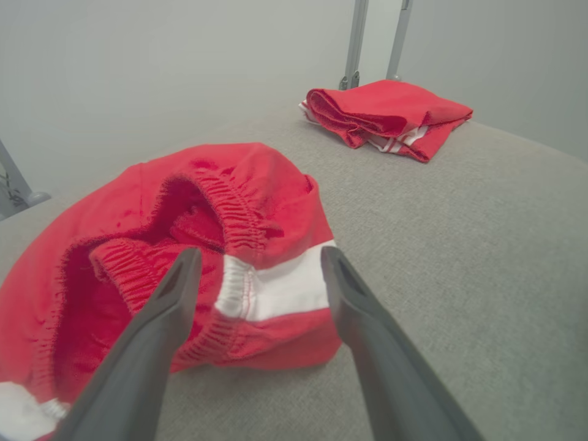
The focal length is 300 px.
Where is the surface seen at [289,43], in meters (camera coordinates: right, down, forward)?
(-0.014, -0.461, 0.799)

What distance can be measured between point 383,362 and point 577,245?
30.5 centimetres

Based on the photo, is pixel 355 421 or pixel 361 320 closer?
pixel 361 320

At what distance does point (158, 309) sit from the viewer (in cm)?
7.3

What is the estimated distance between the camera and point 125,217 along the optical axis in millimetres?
138

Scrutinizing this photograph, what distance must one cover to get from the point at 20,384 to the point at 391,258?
9.18 inches

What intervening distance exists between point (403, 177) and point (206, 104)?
1.783 ft

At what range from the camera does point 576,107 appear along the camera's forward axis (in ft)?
2.40

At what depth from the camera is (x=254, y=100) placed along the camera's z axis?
801 millimetres

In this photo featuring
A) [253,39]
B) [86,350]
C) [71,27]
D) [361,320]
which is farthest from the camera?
[253,39]

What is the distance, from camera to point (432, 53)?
35.47 inches

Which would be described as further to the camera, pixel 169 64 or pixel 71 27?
pixel 169 64

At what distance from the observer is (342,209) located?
27.3cm

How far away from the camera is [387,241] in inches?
9.65

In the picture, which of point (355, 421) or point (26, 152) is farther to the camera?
point (26, 152)

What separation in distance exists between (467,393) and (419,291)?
2.59 inches

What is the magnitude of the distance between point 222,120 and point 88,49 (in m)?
0.32

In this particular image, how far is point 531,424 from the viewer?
6.45 inches

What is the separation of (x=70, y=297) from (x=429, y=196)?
0.953 feet

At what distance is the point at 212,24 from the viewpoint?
622 mm

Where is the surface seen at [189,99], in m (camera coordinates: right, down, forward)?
(-0.232, -0.268, 0.658)

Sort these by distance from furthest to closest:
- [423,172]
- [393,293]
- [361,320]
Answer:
[423,172] → [393,293] → [361,320]

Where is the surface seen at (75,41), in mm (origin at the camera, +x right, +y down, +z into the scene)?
(-352, -292, 456)
